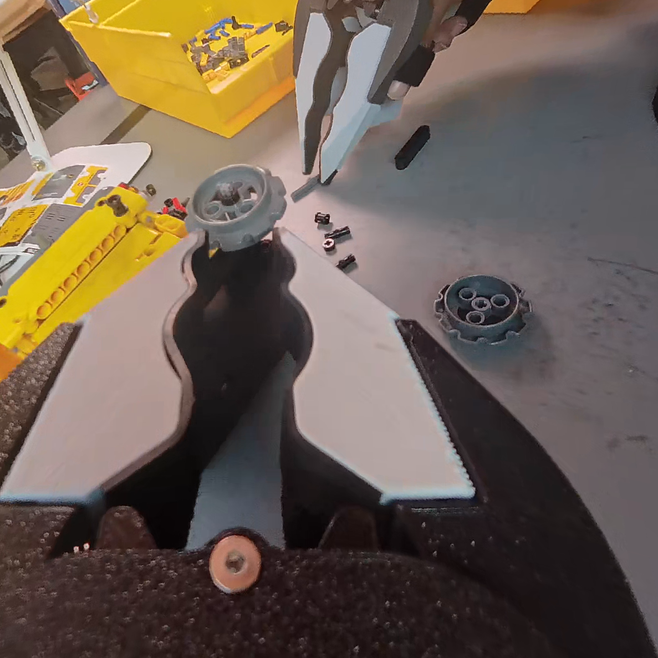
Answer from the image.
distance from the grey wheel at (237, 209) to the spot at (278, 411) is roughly 11.4 centimetres
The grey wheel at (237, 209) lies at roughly 14.5 centimetres from the camera.
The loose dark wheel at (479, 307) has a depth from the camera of 22.2 centimetres.
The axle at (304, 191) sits 31.5 centimetres from the camera.
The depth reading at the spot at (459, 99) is 33.4 centimetres.
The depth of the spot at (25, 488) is 6.0 centimetres.
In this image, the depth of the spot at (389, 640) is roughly 5.2 centimetres.
